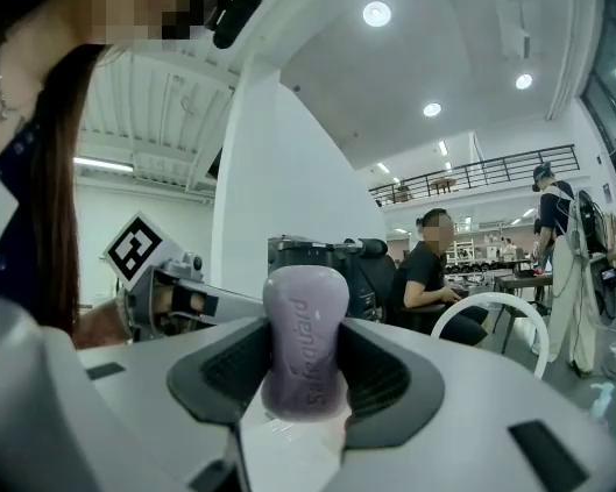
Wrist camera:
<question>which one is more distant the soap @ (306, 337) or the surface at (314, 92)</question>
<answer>The surface at (314, 92).</answer>
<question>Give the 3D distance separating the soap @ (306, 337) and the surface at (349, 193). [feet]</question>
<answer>10.7 feet.</answer>
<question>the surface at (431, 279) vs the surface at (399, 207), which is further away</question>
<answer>The surface at (399, 207).</answer>
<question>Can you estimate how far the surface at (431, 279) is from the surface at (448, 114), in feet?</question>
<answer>19.9 feet.</answer>
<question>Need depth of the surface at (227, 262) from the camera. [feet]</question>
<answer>2.4 feet.</answer>
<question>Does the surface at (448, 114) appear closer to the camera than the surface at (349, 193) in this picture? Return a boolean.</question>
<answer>False</answer>
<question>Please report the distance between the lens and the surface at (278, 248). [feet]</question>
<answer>4.0 feet.</answer>
